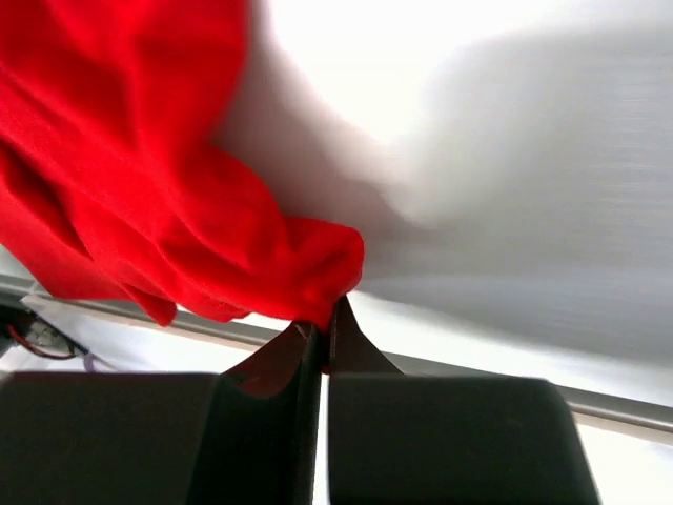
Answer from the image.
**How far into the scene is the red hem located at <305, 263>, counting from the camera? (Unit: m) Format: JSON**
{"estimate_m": 0.129}

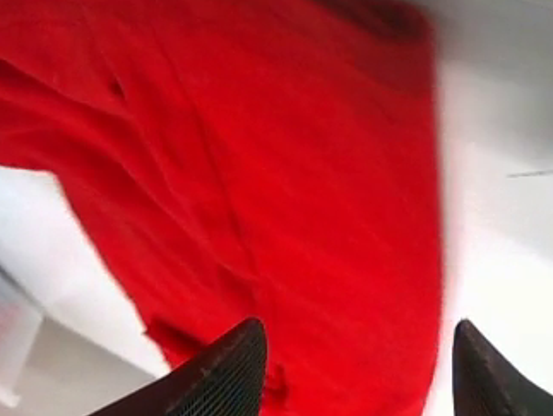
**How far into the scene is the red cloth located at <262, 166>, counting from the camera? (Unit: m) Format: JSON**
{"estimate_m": 0.216}

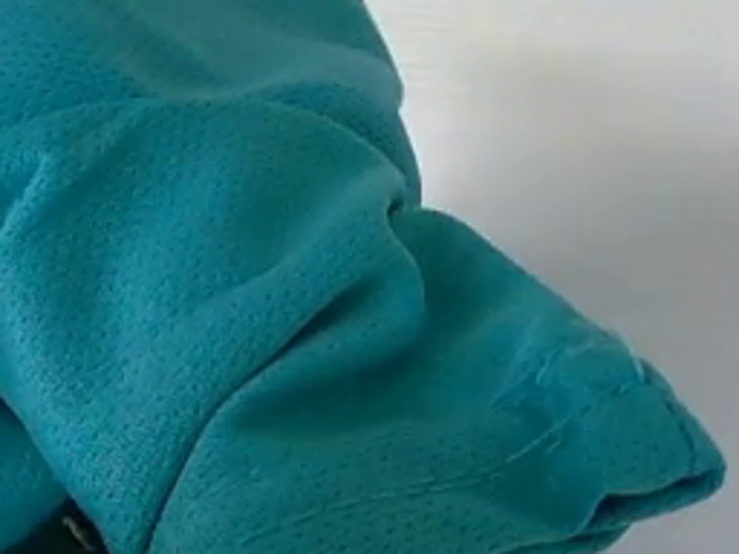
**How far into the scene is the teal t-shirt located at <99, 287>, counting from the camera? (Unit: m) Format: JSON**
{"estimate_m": 0.108}

